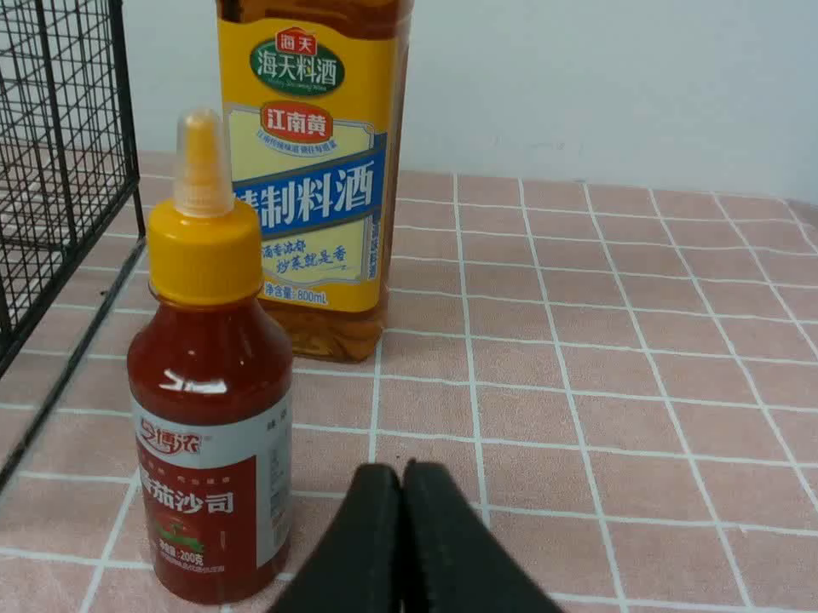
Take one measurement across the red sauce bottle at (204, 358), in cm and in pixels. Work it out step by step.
Real size ≈ 5.3 cm
Endpoints: (128, 367), (290, 348)
Size in pixels = √((290 − 128)² + (367 − 348)²) = 163 px
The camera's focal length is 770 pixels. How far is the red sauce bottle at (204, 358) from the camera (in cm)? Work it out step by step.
Distance from the camera = focal length × real size ÷ size in pixels = 770 × 5.3 ÷ 163 = 25.0 cm
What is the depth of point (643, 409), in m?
0.41
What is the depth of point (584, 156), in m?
0.64
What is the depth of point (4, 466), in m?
0.35
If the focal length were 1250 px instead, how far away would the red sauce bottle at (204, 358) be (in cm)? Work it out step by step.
Distance from the camera = focal length × real size ÷ size in pixels = 1250 × 5.3 ÷ 163 = 40.6 cm
